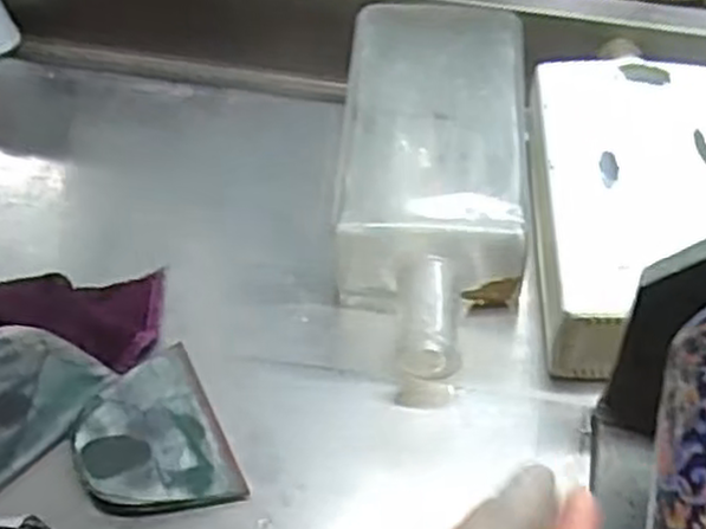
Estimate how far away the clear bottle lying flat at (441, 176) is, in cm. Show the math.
Edges: (391, 3), (391, 311)
True size: about 15.4 cm
Size in the image = 311 - 3 = 308 px
Focal length: about 880 px
Depth = focal length * true size / size in the image = 880 * 15.4 / 308 = 44.0 cm
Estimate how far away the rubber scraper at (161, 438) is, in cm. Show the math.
Edges: (159, 350), (230, 502)
True size: about 7.2 cm
Size in the image = sqrt((230 - 159)^2 + (502 - 350)^2) = 168 px
Depth = focal length * true size / size in the image = 880 * 7.2 / 168 = 37.7 cm
